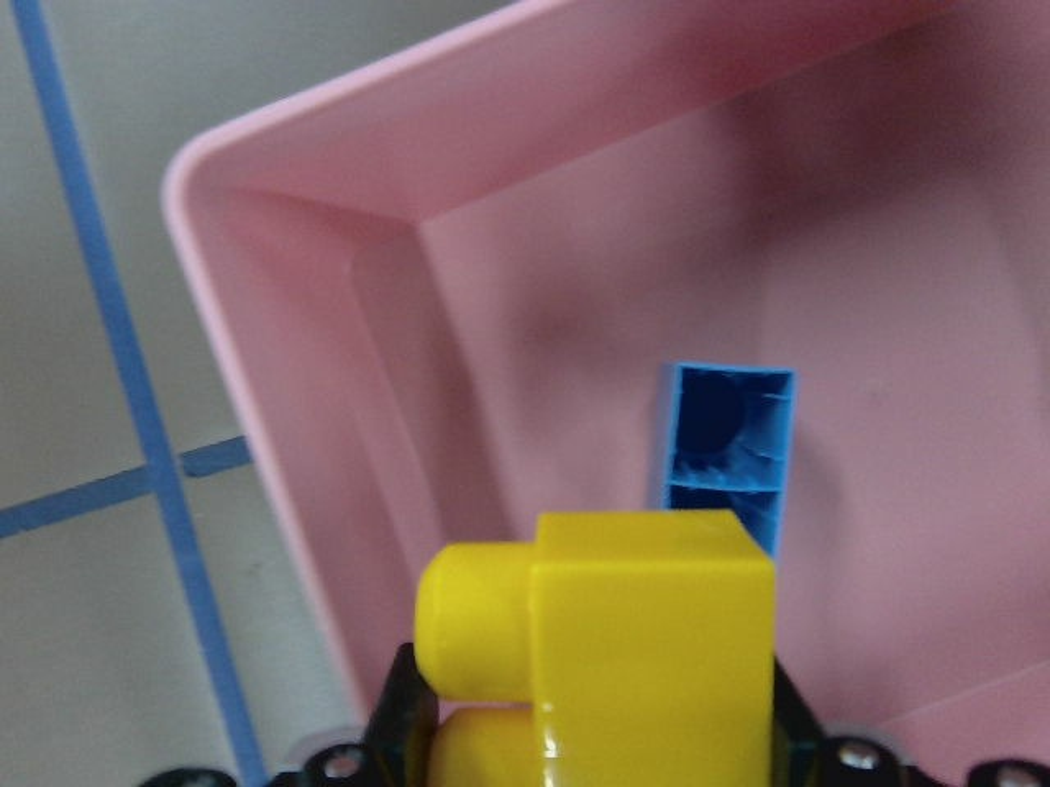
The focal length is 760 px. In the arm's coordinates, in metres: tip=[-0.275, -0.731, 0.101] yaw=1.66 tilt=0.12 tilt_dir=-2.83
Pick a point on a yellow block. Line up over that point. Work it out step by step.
Yellow block: pixel (630, 632)
Where the gripper would land: (588, 669)
Error right in the picture ~ 0.006 m
Error up in the picture ~ 0.018 m
Picture right, in the arm's axes = (cos(yaw), sin(yaw)) = (cos(1.66), sin(1.66)) = (-0.089, 0.996)
Picture up, in the arm's axes = (-sin(yaw), cos(yaw)) = (-0.996, -0.089)
Move = error right * picture right + error up * picture up = 0.006 * (-0.089, 0.996) + 0.018 * (-0.996, -0.089) = (-0.018, 0.004) m
Target = tip + move = (-0.275, -0.731) + (-0.018, 0.004) = (-0.293, -0.727) m
Distance to move = sqrt((-0.018)**2 + 0.004**2) = 0.018 m
Lined up to begin with (within 0.02 m)? 0.018 < 0.02, so yes
